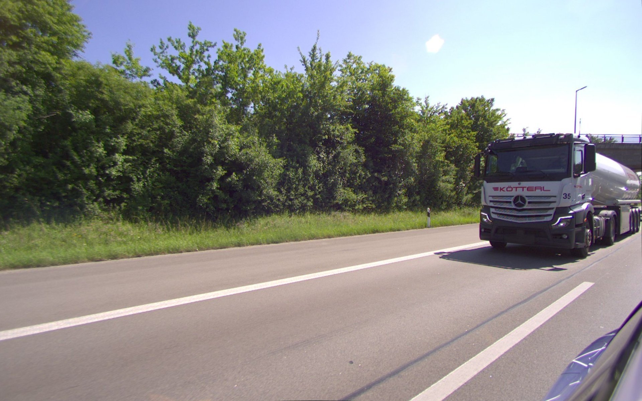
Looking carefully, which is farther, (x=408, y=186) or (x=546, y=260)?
(x=408, y=186)

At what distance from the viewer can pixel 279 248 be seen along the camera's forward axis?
10.0m

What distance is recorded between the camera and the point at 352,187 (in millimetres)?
19987

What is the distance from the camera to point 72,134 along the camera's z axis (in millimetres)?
11283

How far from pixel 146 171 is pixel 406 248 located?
31.9 ft

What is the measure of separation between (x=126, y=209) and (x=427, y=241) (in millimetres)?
10836

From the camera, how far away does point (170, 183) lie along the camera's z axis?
12927 mm

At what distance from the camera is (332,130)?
62.6ft

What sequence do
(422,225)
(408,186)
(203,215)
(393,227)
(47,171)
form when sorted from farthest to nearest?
(408,186) → (422,225) → (393,227) → (203,215) → (47,171)

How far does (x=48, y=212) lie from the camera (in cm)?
1054

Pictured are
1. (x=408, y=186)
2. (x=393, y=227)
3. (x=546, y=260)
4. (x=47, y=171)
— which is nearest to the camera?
(x=546, y=260)

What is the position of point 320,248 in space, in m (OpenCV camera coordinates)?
(0.13, 1.50, 9.91)

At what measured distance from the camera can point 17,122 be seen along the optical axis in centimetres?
1000

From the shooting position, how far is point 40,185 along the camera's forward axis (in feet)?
34.6

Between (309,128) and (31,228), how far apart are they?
39.4 feet

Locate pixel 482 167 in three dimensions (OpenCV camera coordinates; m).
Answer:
(5.15, -0.86, 10.32)

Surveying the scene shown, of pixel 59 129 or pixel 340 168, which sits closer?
pixel 59 129

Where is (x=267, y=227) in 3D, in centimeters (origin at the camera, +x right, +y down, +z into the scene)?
(-208, 124, 1401)

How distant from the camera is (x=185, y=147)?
44.6 ft

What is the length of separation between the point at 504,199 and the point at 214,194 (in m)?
10.3

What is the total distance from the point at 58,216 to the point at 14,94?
4279 mm

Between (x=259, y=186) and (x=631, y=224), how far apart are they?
50.9 feet

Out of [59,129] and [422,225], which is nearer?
[59,129]
